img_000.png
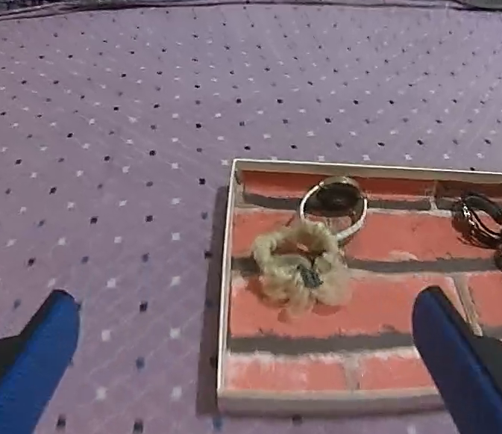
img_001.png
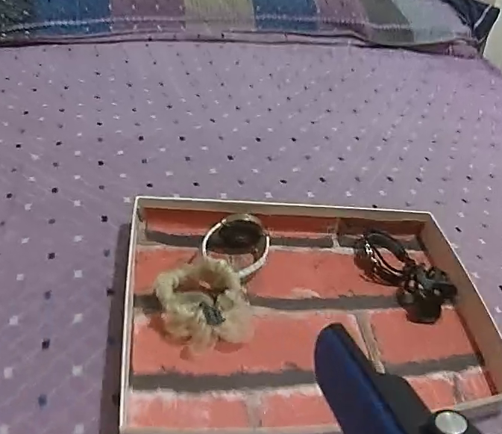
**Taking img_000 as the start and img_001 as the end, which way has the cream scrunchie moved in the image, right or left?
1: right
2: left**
2

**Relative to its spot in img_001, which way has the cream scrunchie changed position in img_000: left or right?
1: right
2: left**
1

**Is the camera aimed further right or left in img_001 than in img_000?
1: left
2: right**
2

